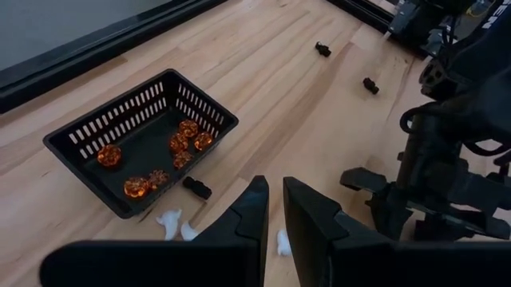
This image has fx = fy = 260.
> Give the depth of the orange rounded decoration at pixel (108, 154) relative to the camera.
0.282 m from the camera.
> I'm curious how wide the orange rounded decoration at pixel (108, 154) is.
It measures about 0.024 m.
